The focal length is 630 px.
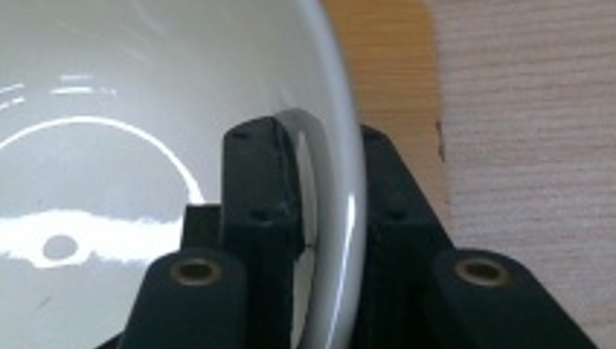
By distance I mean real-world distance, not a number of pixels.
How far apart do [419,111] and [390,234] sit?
2.90 inches

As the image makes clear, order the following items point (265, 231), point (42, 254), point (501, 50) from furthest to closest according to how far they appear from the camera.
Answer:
point (501, 50), point (42, 254), point (265, 231)

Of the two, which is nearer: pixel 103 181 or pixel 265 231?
pixel 265 231

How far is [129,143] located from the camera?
0.13m

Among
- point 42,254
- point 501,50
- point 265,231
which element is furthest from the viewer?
point 501,50

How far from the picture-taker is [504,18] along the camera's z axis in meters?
0.15

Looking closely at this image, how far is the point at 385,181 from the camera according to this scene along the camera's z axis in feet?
0.28

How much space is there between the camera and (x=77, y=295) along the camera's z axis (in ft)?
0.40

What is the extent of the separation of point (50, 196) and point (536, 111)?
108mm

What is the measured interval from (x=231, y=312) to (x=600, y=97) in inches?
4.52

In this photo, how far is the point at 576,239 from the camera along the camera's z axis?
13.8 centimetres

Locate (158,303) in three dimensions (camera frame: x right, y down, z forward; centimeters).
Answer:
(-1.5, 1.3, 6.4)

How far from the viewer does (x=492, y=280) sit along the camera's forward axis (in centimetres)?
7.1

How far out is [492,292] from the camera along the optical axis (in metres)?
0.07

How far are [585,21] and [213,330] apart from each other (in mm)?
128

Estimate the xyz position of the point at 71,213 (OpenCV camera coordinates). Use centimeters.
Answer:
(-5.0, 0.8, 12.9)

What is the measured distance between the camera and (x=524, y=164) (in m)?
0.14

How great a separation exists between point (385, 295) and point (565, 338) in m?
0.02

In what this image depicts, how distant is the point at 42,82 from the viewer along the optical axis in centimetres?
13.3

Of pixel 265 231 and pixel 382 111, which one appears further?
pixel 382 111

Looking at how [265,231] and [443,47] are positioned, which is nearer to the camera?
[265,231]

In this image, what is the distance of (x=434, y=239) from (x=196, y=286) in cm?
2.9

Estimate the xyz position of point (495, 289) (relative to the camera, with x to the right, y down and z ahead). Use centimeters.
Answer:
(1.9, 1.2, 7.0)
